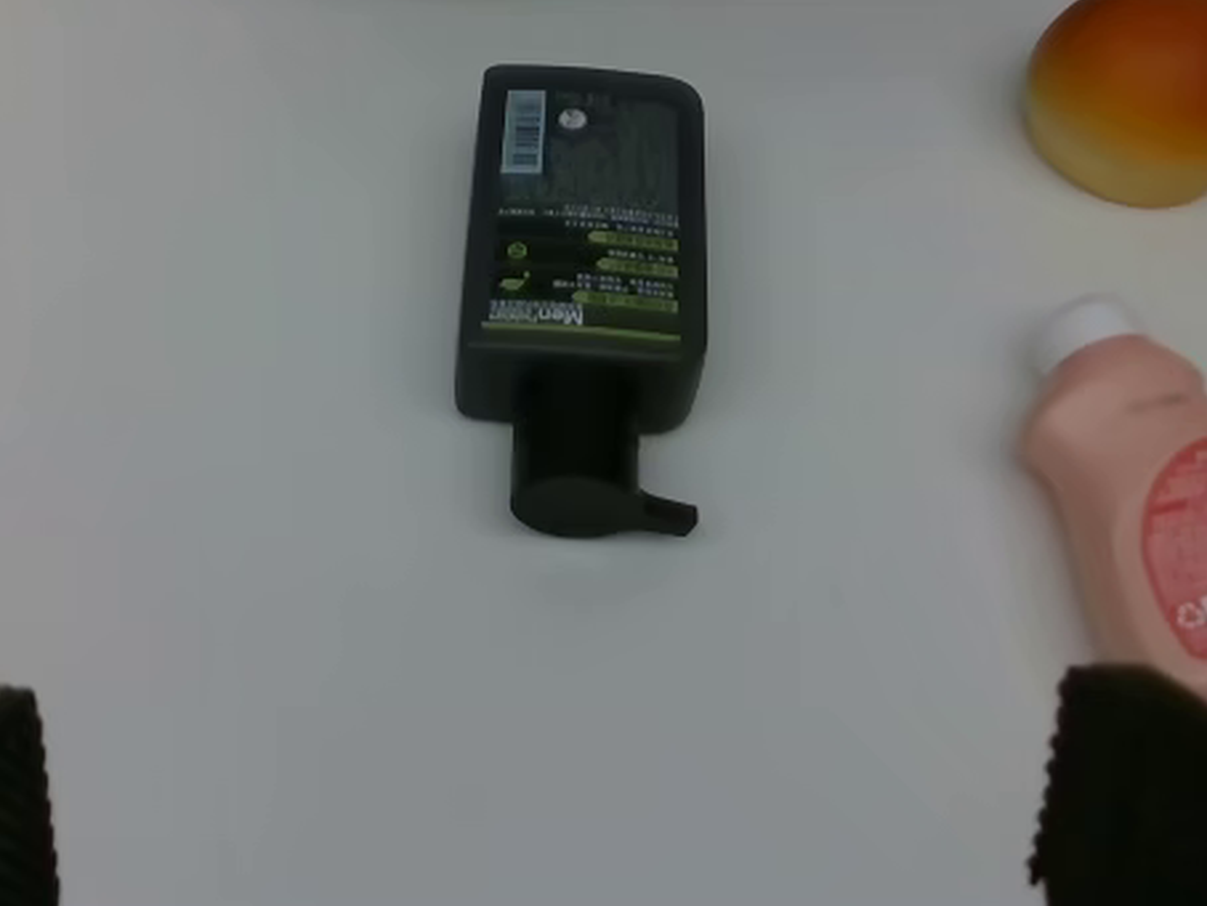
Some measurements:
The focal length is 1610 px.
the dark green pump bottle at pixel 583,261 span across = 6.3 cm.
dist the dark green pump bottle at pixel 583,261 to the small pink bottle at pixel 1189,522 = 15.9 cm.
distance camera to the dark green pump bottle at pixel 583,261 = 41.7 cm.
